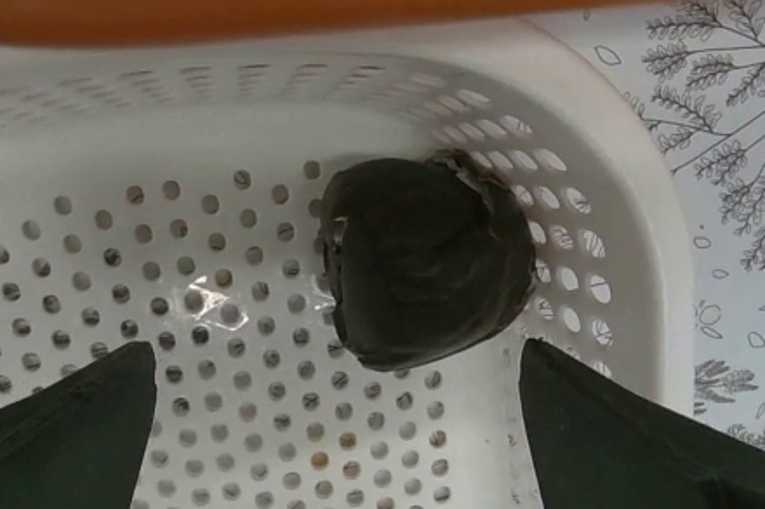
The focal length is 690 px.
Is the basket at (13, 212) to the gripper's left or to its right?
Answer: left
Along the tool's pointing axis, how far past the tip is the basket? (in centimeters) Round it. Say it as you would aloud.
Answer: six centimetres
